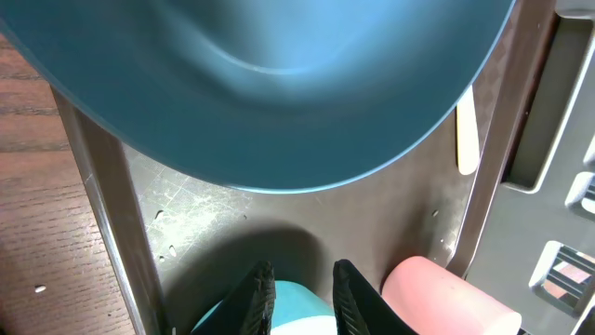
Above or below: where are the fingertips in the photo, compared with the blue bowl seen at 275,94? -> below
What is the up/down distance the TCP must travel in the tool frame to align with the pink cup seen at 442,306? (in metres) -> down 0.116 m
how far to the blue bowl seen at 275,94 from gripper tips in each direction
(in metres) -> left 0.011 m, up 0.039 m, forward 0.080 m
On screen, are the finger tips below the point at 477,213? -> yes
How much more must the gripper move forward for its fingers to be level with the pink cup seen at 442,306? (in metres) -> roughly 0.083 m
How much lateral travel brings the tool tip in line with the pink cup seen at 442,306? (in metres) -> right 0.106 m
